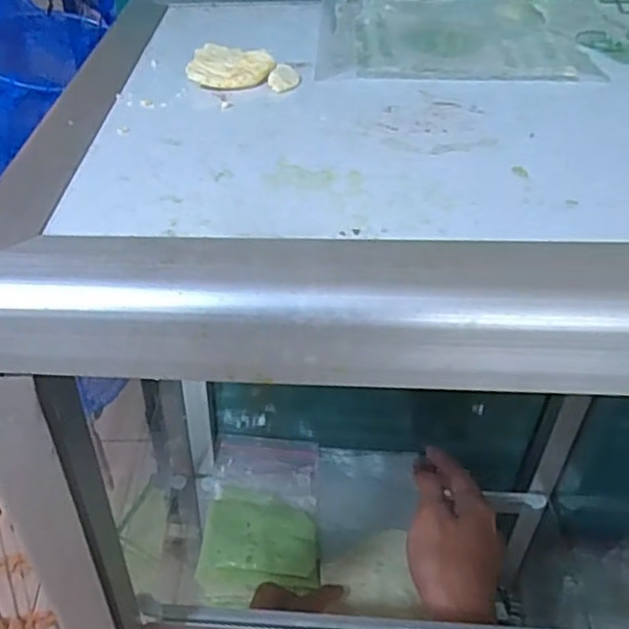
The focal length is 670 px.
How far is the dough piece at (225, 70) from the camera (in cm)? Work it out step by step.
Endpoints: (187, 63), (269, 74)
Actual size: about 3.6 cm
Size in the image = sqrt((269 - 187)^2 + (74 - 63)^2) = 83 px
Distance from the camera = focal length * actual size / size in the image = 670 * 3.6 / 83 = 29.1 cm
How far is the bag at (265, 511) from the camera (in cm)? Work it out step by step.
Endpoints: (246, 436), (246, 608)
Actual size: about 15.6 cm
Size in the image = 608 - 436 = 172 px
Distance from the camera = focal length * actual size / size in the image = 670 * 15.6 / 172 = 60.8 cm
